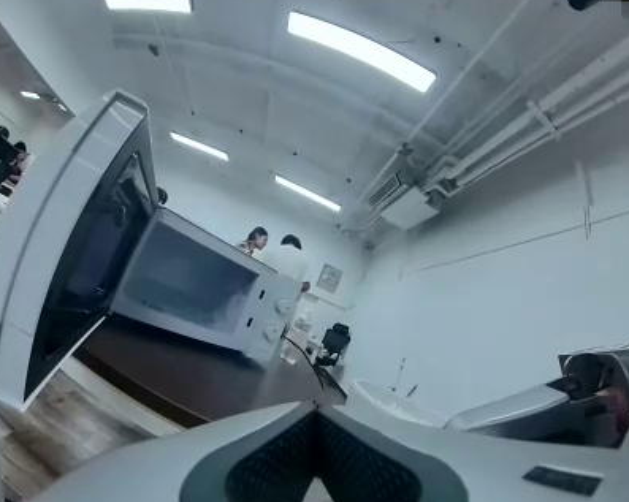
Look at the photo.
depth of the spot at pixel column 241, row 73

About 9.1 feet.

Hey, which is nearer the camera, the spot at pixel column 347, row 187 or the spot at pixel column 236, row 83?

The spot at pixel column 236, row 83 sits closer.

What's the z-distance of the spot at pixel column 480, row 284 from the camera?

Maybe 6.3 feet.

